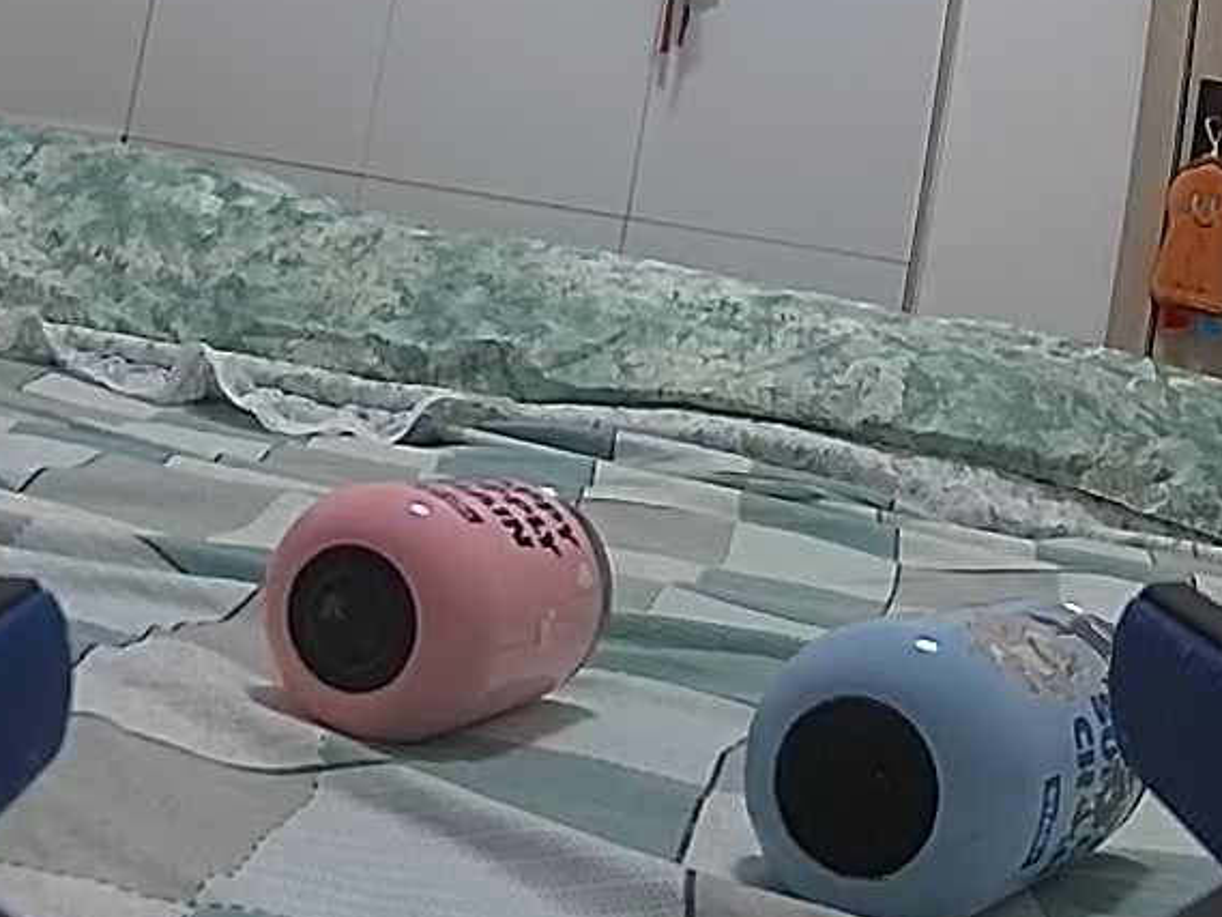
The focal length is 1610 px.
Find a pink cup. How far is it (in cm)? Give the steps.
Pixel: (432, 606)
Edges: (430, 482), (441, 737)
Size in the image = √((441 - 430)² + (737 - 482)²) = 255 px
Actual size ≈ 8.0 cm
Distance from the camera = focal length × actual size / size in the image = 1610 × 8.0 / 255 = 50.5 cm
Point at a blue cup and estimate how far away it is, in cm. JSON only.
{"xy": [941, 757], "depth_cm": 36.1}
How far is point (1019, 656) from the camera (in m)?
0.388
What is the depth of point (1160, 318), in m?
2.280
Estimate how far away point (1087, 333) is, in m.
2.304
